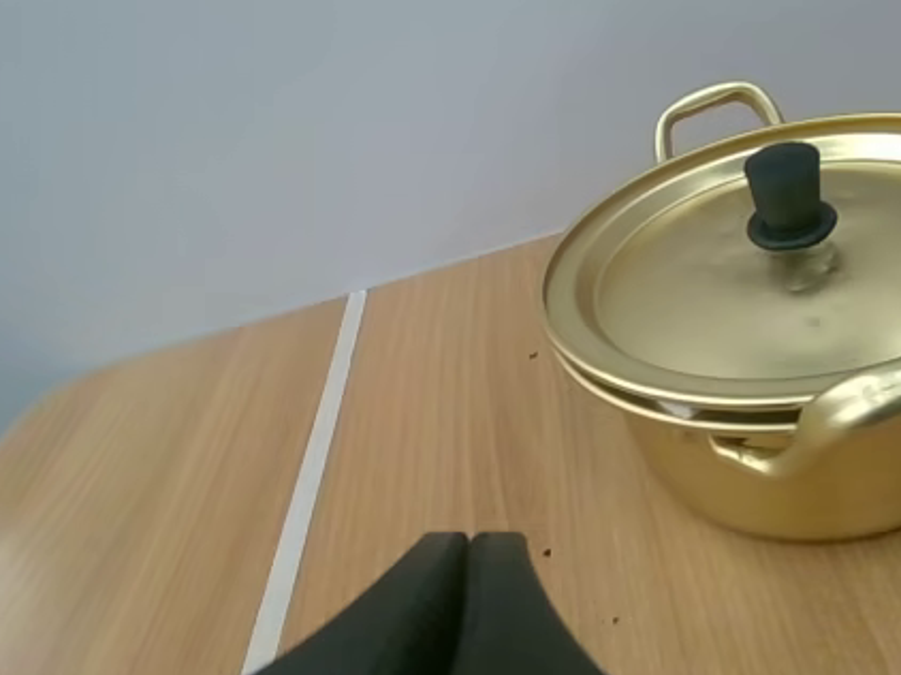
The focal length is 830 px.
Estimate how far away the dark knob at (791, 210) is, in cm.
25.1
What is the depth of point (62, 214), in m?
0.460
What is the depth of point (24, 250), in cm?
47.1
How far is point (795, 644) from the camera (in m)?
0.234
